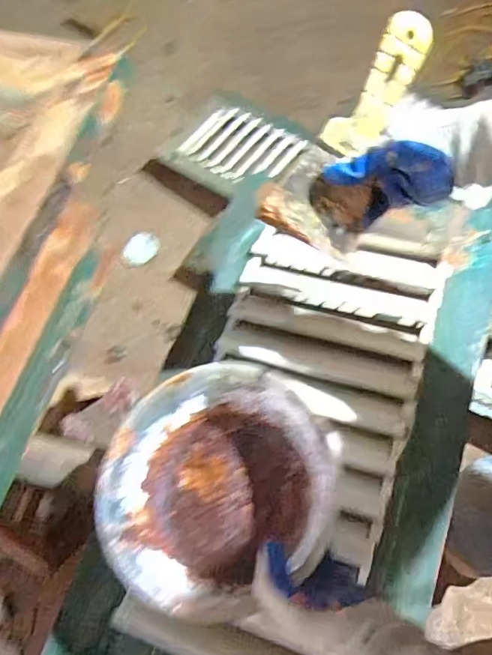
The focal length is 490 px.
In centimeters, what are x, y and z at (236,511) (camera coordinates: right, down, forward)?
(-0.9, 17.7, 47.3)

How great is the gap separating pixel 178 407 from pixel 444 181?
1.058 ft

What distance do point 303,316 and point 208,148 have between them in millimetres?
1026

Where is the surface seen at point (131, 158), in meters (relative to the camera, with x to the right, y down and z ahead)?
(-0.404, -0.598, 1.738)

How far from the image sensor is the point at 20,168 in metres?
0.47

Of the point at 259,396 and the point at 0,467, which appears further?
the point at 0,467

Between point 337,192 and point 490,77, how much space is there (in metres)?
1.42

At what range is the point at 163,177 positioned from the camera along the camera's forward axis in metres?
1.50

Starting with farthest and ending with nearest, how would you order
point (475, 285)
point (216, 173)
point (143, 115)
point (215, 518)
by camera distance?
point (143, 115), point (216, 173), point (475, 285), point (215, 518)

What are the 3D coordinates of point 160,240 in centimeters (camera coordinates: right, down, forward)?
(-25.4, -26.0, 146.5)

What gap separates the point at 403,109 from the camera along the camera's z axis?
0.41 metres

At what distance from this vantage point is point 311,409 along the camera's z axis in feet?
1.70

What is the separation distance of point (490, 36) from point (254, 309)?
1.53m

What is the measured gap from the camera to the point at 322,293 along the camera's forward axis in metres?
0.59

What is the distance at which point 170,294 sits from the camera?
1392 millimetres

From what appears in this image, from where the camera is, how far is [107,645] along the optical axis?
487mm

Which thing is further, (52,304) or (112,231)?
(112,231)

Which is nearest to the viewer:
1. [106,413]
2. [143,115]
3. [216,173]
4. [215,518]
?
[215,518]

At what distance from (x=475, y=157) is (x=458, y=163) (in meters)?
0.01

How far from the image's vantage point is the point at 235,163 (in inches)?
55.62

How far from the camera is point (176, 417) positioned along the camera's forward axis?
1.659 ft

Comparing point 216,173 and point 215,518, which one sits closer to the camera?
point 215,518

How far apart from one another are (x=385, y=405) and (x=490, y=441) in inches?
29.02
